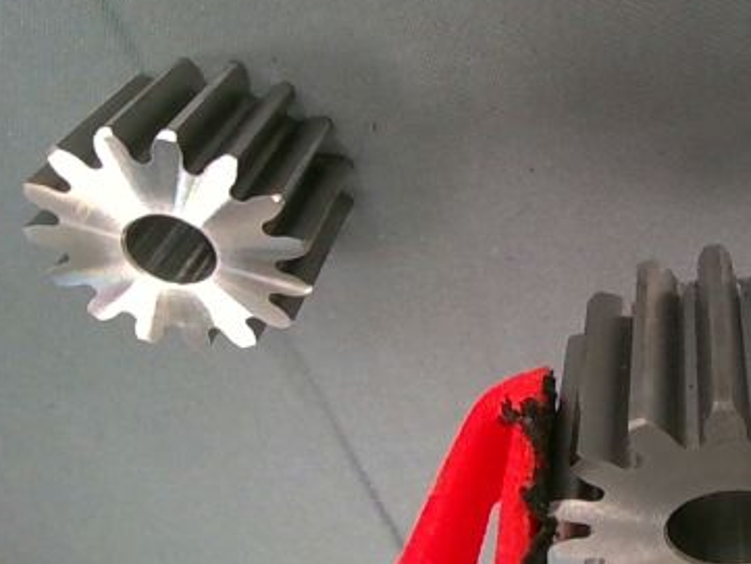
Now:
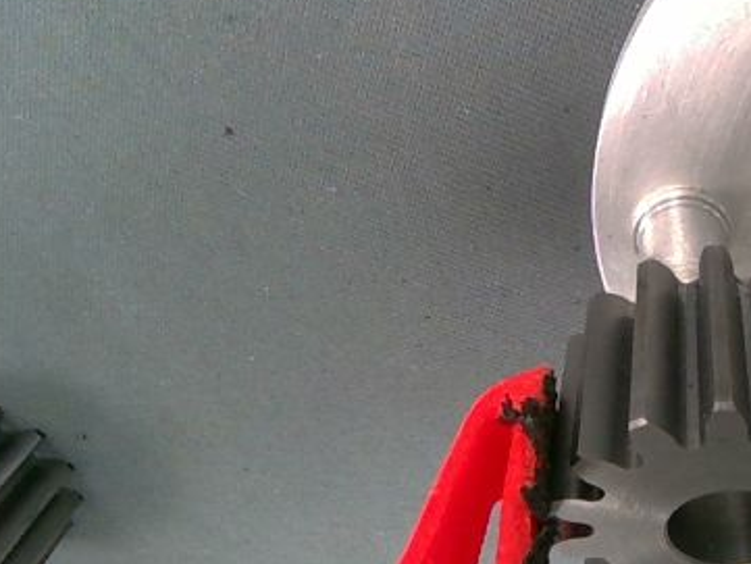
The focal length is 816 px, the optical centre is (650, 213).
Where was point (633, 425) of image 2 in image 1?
on the gripper
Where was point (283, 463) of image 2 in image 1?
[571, 164]
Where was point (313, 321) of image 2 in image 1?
out of view
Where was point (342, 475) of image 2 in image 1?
[626, 180]
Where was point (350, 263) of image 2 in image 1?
out of view
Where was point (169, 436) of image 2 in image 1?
[461, 128]
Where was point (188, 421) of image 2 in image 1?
[485, 110]
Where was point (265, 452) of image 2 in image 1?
[555, 150]
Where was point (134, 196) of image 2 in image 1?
out of view
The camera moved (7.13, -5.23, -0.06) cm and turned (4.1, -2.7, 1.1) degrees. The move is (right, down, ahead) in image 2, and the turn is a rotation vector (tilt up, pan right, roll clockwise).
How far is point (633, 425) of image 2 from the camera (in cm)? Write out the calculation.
Match in image 1: it moves with the camera, so can't triangulate
Depth by eye ~ 7.8 cm
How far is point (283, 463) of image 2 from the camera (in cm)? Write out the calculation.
Match in image 1: (571, 164)
Lens distortion: small
Without the rotation = (571, 164) rotated by (-4.1, 2.7, -1.1) degrees = (609, 224)
Disparity in x = 609 - 283 = 326 px
Pixels from centre = 609 - 650 = -41 px
Depth = (focal length * move right - pixels from centre * move ahead) / disparity = (816 * 7.13 - (-41) * (-0.06)) / 326 = (5818.08 - 2.46) / 326 = 5815.62 / 326 = 17.8 cm
